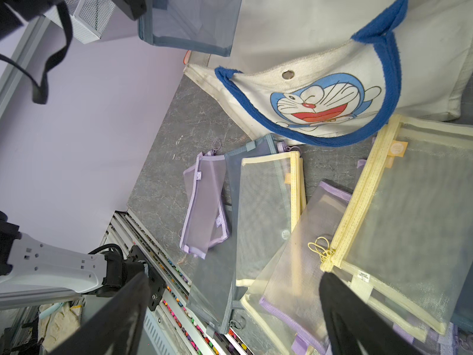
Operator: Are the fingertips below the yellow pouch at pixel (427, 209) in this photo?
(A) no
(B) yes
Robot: (B)
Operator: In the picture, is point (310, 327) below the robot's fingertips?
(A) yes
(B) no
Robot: (A)
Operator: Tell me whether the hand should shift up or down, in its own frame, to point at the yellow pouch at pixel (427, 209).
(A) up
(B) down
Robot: (B)
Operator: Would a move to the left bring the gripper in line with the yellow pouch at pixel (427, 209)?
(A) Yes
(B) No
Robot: (B)
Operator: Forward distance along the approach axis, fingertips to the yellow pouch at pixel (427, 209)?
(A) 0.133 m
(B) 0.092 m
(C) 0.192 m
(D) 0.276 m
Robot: (A)
